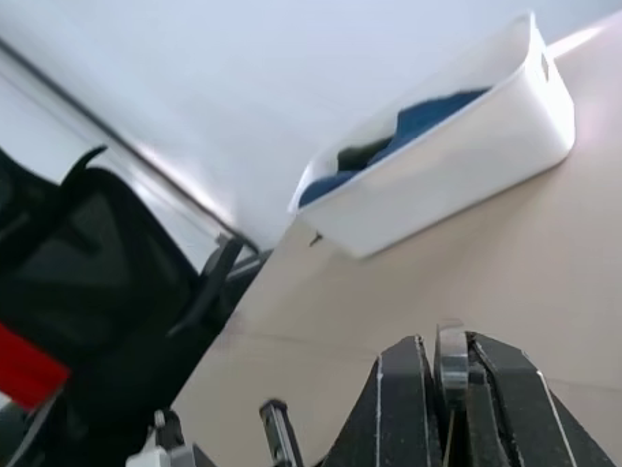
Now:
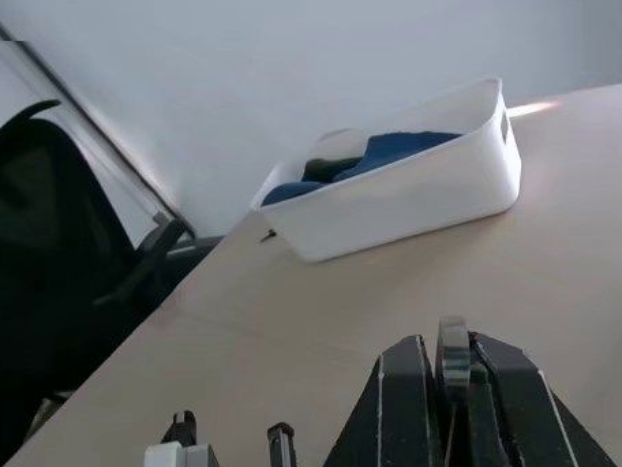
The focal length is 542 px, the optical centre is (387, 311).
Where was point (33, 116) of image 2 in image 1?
[87, 165]
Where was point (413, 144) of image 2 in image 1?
[446, 109]
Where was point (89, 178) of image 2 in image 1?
[145, 213]
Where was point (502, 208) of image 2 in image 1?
[556, 160]
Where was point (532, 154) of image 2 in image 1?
[587, 91]
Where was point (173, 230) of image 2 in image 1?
[232, 248]
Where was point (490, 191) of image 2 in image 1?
[537, 145]
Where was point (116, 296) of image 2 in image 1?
[187, 324]
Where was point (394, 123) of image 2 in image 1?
[422, 92]
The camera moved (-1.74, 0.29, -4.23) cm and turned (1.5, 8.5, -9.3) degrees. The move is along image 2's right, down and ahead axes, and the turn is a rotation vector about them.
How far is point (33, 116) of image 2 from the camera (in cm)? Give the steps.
In image 1: (87, 165)
Lens distortion: small
Without the rotation = (87, 165) rotated by (-1.5, -8.5, 9.3) degrees = (6, 109)
Parallax in x = 6 - 33 = -27 px
Pixels from centre = 6 - 387 = -381 px
Depth = (focal length * move right - pixels from centre * move ahead) / parallax = (542 * (-1.74) - (-381) * (-4.23)) / (-27) = (-943.08 - 1611.63) / (-27) = -2554.71 / (-27) = 94.6 cm
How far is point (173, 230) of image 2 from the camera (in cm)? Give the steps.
In image 1: (232, 248)
Lens distortion: small
Without the rotation = (232, 248) rotated by (-1.5, -8.5, 9.3) degrees = (154, 227)
Parallax in x = 154 - 173 = -19 px
Pixels from centre = 154 - 387 = -233 px
Depth = (focal length * move right - pixels from centre * move ahead) / parallax = (542 * (-1.74) - (-233) * (-4.23)) / (-19) = (-943.08 - 985.59) / (-19) = -1928.67 / (-19) = 101.5 cm
